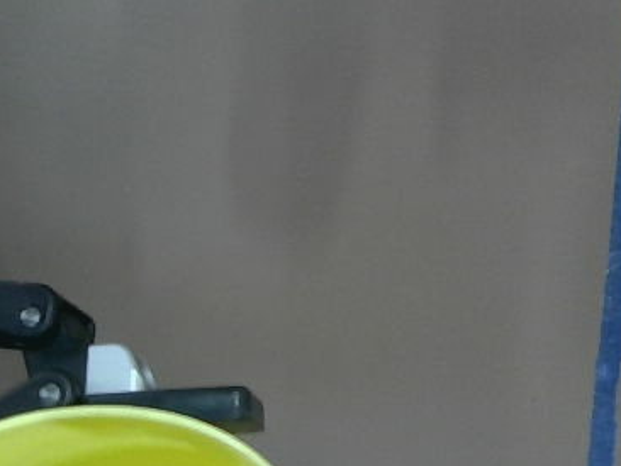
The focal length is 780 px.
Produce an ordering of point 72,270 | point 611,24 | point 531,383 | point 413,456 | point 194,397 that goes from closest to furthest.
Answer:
1. point 194,397
2. point 611,24
3. point 531,383
4. point 413,456
5. point 72,270

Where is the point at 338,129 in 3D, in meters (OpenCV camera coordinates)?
(0.013, -0.048, 0.362)

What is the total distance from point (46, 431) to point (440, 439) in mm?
230

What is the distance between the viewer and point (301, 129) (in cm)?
37.2

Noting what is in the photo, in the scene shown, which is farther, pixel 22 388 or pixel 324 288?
pixel 324 288

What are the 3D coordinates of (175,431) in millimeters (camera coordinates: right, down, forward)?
(-29, 42, 167)

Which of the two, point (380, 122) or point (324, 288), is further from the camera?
point (324, 288)

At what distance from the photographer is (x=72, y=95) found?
44.5 centimetres

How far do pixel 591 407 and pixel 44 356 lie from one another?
0.730 feet

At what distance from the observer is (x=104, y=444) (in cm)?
17.5

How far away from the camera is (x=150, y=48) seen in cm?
41.1

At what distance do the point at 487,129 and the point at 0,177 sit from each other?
1.027 ft

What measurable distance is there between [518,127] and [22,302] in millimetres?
209

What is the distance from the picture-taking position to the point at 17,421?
0.527 feet

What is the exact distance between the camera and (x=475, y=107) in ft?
1.081

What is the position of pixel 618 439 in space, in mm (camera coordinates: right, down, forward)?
(120, 81, 321)

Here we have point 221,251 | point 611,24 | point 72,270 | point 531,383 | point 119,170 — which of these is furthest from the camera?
point 72,270

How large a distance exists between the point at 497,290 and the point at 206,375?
0.168 m

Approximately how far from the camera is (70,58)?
0.442m

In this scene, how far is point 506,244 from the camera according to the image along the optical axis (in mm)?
332

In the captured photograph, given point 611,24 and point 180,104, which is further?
point 180,104

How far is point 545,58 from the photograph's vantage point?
1.027 ft

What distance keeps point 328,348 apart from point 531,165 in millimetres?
130
